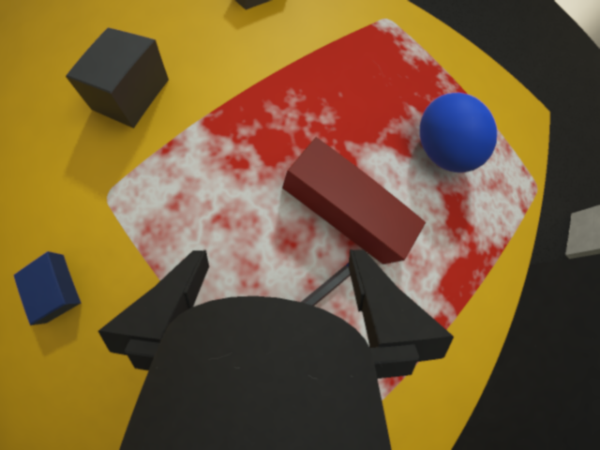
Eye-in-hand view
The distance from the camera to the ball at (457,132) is 16.5 centimetres.
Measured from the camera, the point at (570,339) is 37.3 centimetres away.
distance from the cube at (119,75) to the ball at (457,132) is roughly 20.5 centimetres
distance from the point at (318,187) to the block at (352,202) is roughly 2.0 centimetres
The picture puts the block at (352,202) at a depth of 16.2 centimetres.
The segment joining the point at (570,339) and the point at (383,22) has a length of 58.6 centimetres.
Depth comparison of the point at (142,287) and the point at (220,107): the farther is the point at (220,107).
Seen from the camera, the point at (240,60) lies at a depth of 20.6 centimetres.
